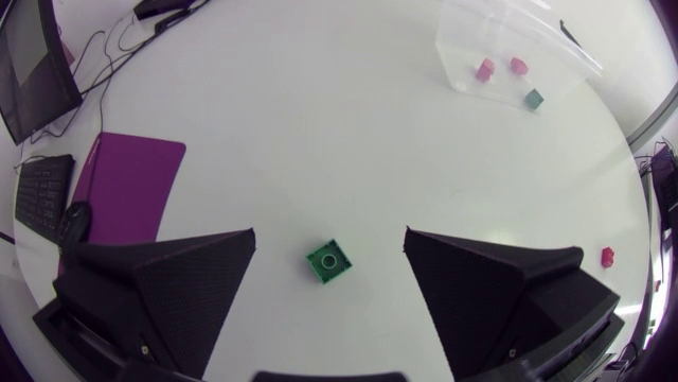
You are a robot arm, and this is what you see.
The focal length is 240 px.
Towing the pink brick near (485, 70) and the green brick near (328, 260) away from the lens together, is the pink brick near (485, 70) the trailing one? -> no
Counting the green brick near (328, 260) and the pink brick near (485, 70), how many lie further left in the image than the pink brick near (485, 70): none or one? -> one
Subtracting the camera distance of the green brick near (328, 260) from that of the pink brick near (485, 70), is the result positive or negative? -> positive
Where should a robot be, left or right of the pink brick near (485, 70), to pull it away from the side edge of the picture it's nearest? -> left
